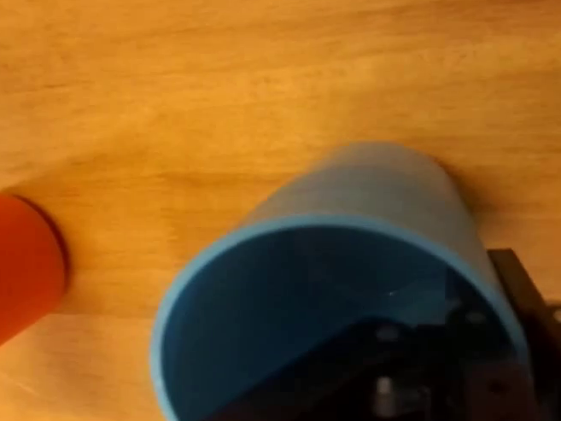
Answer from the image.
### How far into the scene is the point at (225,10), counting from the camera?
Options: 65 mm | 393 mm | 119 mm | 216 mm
216 mm

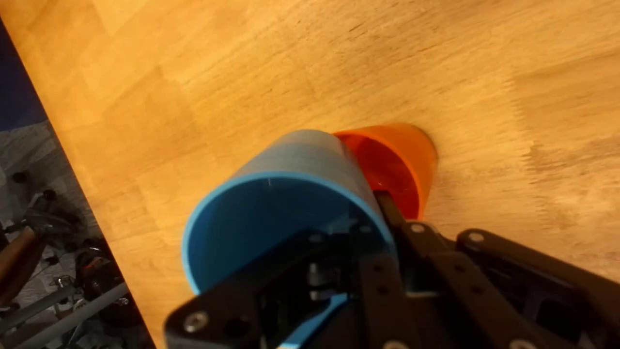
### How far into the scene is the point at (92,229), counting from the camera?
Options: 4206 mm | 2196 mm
2196 mm

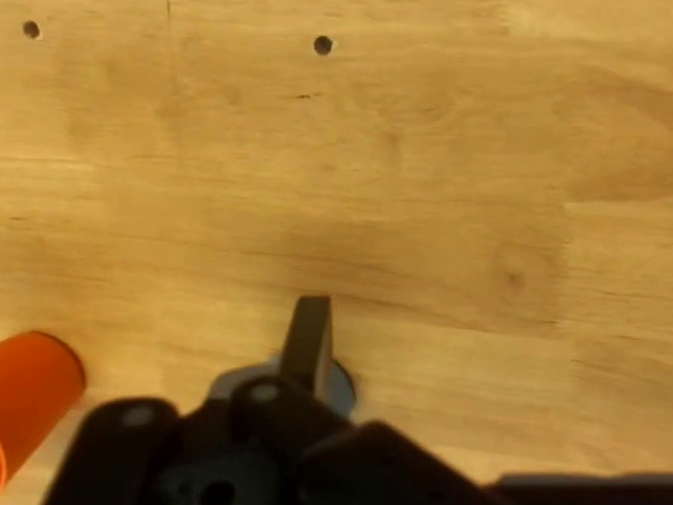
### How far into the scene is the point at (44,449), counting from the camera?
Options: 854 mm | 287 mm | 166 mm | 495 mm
495 mm

